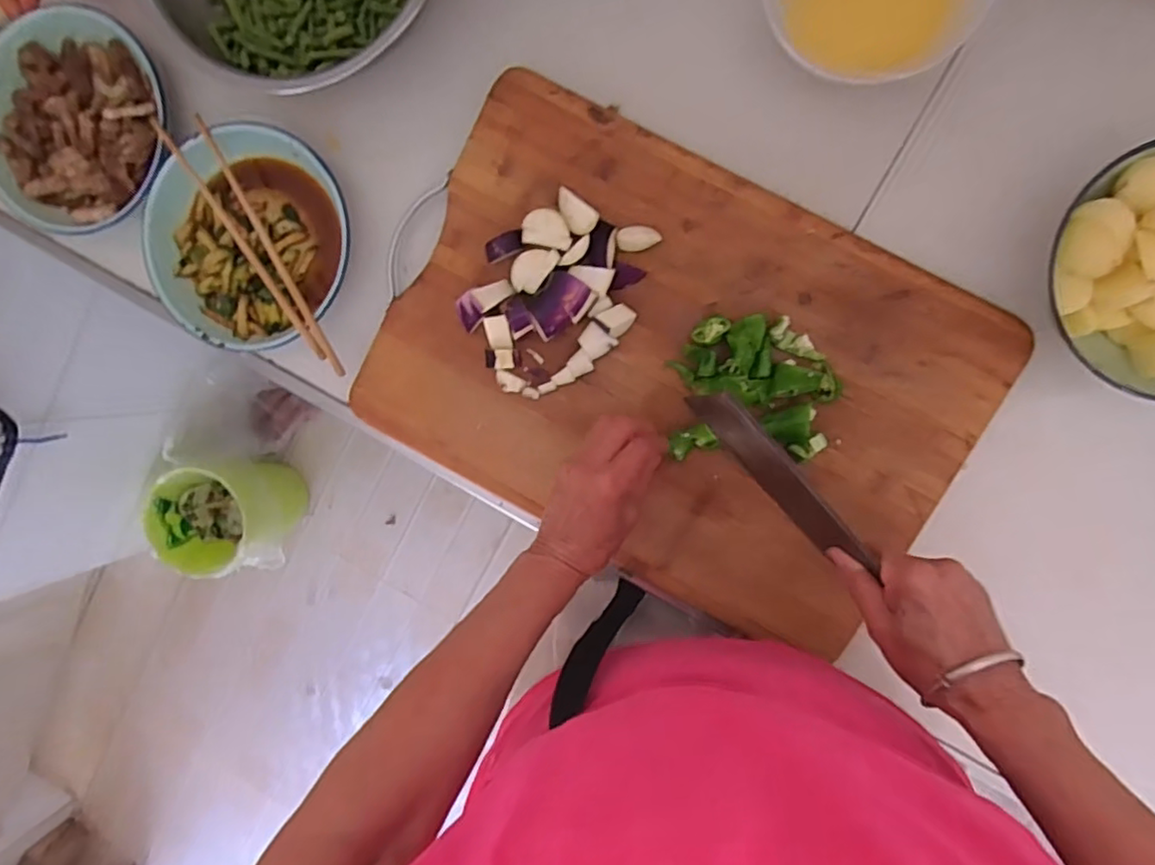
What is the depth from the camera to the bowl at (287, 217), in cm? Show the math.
Edge pixels: (246, 122), (246, 351)
True span across the line of sight ≈ 20.7 cm
Span in the image = 351 - 122 = 229 px
Focal length ≈ 620 px
Distance from the camera = focal length * true span / span in the image = 620 * 20.7 / 229 = 56.0 cm
